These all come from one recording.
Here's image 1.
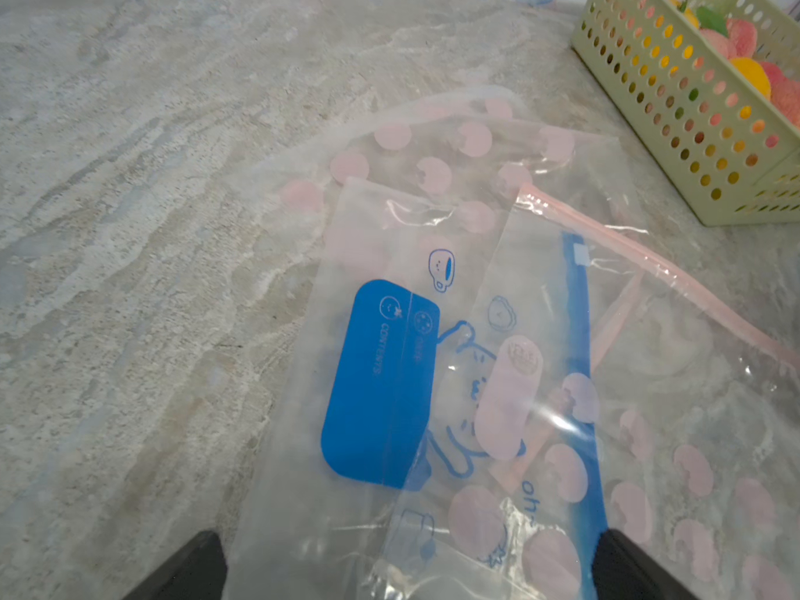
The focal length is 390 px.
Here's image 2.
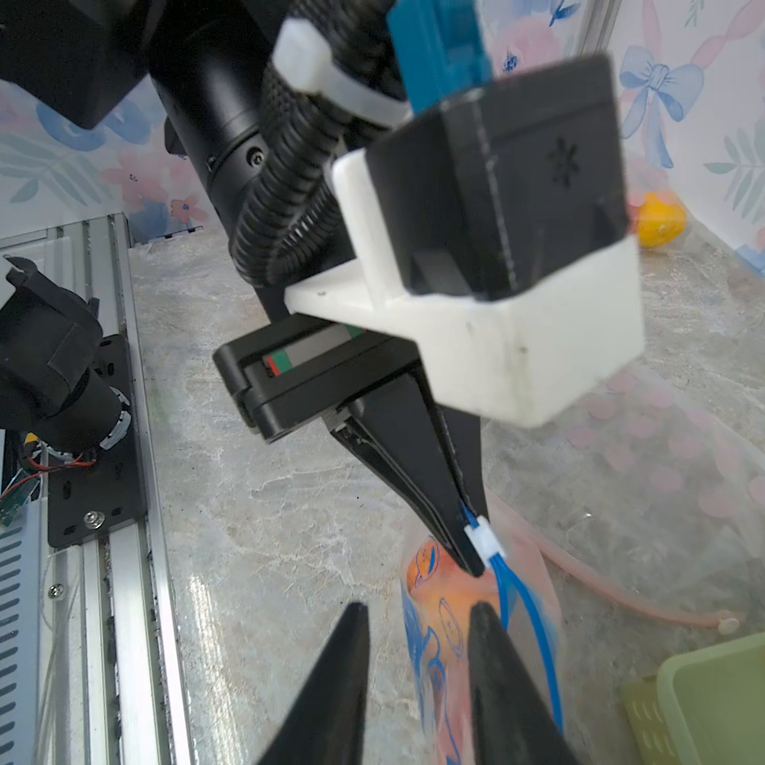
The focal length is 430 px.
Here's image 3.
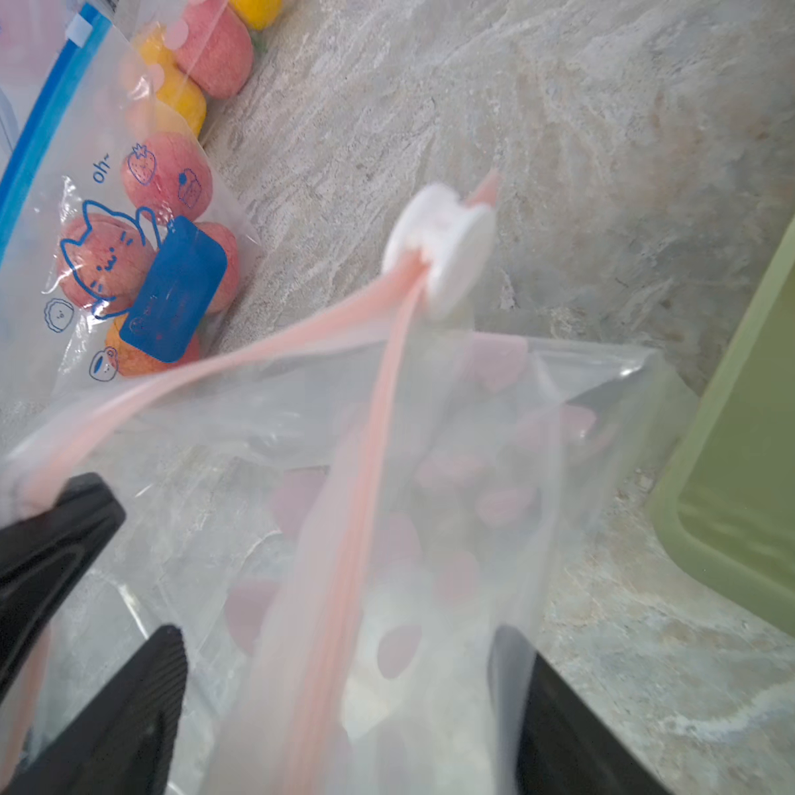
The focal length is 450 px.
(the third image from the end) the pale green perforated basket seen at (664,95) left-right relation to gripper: Right
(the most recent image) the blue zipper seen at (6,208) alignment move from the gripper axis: Left by 19.8 cm, up by 6.4 cm
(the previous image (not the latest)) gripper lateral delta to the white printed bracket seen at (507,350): Right by 1.1 cm
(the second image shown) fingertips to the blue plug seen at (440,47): 10.0 cm
